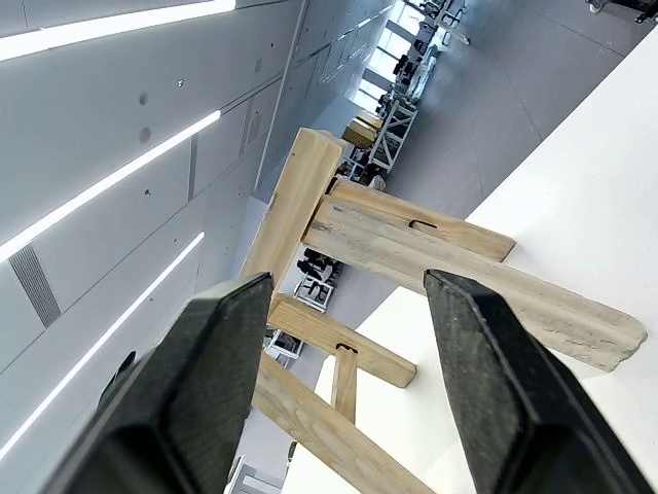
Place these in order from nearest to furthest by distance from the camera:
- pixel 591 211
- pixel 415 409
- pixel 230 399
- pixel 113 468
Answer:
1. pixel 113 468
2. pixel 230 399
3. pixel 591 211
4. pixel 415 409

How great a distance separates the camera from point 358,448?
0.20 m

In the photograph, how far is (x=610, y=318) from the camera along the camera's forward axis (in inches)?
7.05

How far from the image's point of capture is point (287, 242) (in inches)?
7.45

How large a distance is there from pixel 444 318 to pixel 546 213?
0.907 feet

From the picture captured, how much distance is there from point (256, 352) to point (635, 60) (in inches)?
15.61

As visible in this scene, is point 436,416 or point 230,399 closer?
point 230,399

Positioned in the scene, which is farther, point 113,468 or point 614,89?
point 614,89

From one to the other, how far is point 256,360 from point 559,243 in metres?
0.28

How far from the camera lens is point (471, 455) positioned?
0.07 metres

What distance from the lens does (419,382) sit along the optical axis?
373 mm

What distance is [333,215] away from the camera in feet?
0.63

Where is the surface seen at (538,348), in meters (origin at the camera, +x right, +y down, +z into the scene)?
(0.039, 0.016, 0.061)

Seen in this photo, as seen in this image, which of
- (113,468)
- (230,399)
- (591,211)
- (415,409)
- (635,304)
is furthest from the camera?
(415,409)

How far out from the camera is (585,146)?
285 mm

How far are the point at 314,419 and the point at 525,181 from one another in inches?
13.00

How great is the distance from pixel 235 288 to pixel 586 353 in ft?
0.68

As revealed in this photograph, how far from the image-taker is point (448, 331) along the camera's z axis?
0.275 ft

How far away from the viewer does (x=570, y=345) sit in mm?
184

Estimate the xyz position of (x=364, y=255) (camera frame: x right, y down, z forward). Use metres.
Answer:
(0.016, -0.005, 0.191)

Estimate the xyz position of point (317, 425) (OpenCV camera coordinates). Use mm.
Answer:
(-14, 107, 206)

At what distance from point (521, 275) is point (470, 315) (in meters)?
0.14

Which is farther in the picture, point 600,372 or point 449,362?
point 600,372
